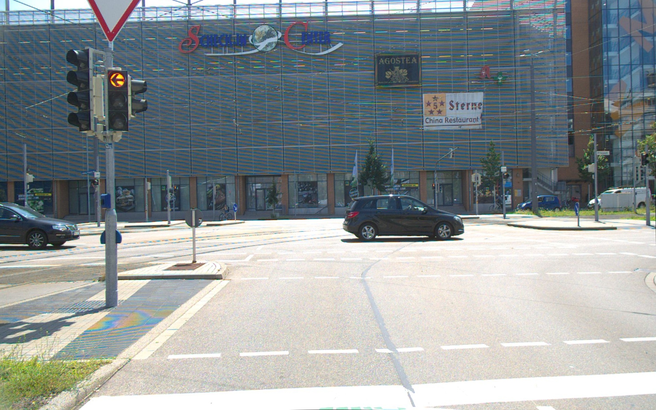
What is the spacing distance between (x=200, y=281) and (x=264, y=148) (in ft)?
178

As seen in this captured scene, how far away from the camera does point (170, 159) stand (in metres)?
63.9

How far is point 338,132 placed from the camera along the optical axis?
63593 millimetres

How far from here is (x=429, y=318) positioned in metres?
7.11

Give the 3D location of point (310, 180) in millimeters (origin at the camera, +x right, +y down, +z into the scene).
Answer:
(-2704, -2387, 64269)

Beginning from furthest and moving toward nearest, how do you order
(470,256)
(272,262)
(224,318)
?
(470,256)
(272,262)
(224,318)

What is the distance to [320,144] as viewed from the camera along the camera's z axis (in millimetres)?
63666

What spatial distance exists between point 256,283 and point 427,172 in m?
57.9

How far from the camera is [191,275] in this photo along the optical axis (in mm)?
10473

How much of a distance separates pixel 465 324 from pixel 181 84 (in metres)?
61.9

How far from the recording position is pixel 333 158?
63.6m

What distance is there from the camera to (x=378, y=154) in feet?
209

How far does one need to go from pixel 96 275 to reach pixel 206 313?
16.3 ft

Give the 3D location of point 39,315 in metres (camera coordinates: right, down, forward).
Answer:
(-3.91, 1.44, 7.34)

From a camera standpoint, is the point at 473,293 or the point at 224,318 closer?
the point at 224,318

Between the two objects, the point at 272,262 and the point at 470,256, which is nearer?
the point at 272,262

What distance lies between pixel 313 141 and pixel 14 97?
1385 inches

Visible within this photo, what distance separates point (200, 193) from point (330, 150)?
15923mm

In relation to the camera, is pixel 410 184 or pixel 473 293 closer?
pixel 473 293

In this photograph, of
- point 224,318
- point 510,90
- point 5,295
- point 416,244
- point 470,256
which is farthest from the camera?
point 510,90

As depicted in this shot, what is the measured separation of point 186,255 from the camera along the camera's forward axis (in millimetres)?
15479

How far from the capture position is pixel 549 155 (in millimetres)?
63148

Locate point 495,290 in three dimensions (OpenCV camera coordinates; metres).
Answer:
(2.75, 1.44, 9.36)
